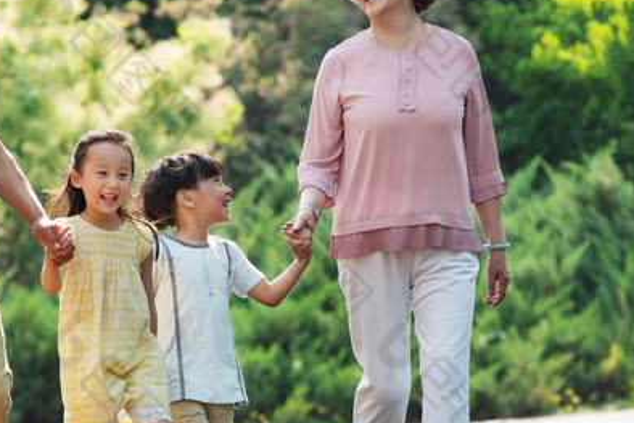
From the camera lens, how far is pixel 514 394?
27770mm

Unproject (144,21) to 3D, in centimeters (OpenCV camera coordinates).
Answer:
(-278, -305, 5271)

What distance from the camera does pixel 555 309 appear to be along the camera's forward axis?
29466mm

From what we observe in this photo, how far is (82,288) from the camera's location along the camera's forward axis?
1063cm

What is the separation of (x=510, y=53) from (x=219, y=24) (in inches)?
608

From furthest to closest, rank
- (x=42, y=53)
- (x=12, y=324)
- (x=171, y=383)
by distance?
(x=42, y=53), (x=12, y=324), (x=171, y=383)

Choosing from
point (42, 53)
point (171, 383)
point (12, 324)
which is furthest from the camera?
point (42, 53)

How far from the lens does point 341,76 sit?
11.2m

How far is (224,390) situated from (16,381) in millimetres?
15208

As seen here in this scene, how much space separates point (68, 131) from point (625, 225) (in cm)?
568

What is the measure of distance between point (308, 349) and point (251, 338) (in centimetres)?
54

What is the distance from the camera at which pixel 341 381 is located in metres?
26.8

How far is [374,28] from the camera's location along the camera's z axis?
11322 millimetres

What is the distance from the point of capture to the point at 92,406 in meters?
10.5

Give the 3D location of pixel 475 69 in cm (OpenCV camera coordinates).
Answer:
(54, -48, 1120)

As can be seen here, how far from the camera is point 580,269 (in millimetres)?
31592

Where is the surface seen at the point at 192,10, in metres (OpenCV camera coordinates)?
(-1.61, -2.59, 42.33)

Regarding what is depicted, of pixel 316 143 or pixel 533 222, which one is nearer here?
pixel 316 143

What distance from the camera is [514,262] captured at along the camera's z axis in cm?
2997

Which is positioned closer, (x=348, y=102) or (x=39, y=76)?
(x=348, y=102)

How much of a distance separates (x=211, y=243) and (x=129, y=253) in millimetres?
685

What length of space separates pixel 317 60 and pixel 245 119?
1.29 metres
